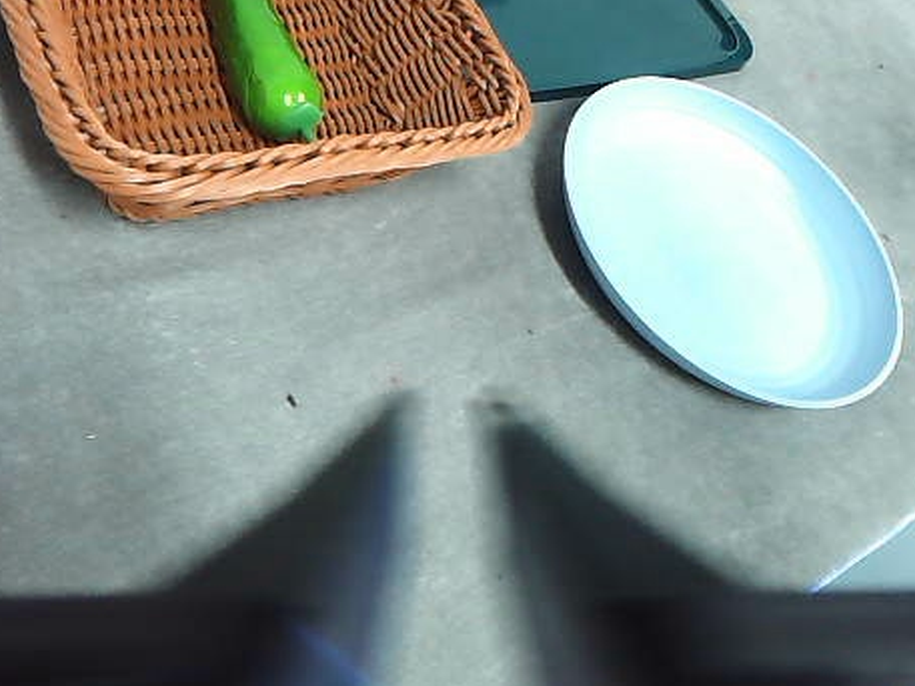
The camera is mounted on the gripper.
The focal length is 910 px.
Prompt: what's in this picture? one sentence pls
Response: Two dark gripper fingers reach over a grey surface, with a woven basket holding a green vegetable-like item, a light blue plate and part of a dark teal tray beyond them.

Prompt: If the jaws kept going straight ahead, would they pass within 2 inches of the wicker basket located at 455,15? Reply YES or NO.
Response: YES

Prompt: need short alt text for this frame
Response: A gripper points at a grey surface with a wicker basket, a pale blue plate and a dark teal tray.

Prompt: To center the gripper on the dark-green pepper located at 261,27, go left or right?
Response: left

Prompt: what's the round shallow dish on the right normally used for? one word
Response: Serving

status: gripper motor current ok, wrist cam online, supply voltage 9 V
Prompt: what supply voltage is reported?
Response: 9 V

